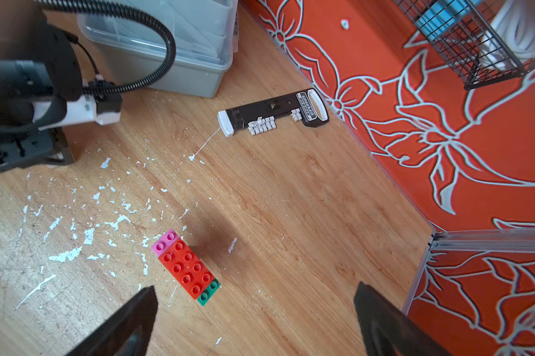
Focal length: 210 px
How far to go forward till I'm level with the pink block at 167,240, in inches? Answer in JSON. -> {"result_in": 5.5}
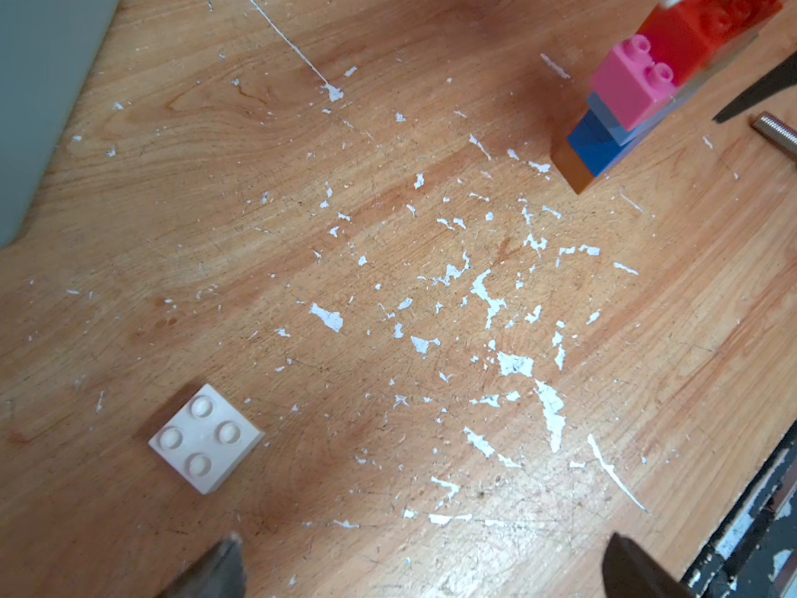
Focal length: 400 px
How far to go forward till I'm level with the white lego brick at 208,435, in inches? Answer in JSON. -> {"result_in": 2.9}
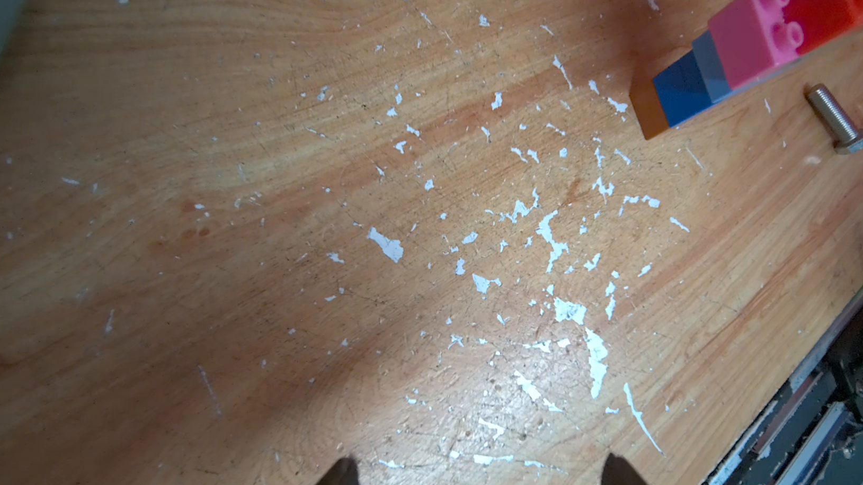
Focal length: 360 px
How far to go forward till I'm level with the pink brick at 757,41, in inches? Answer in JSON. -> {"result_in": 4.4}
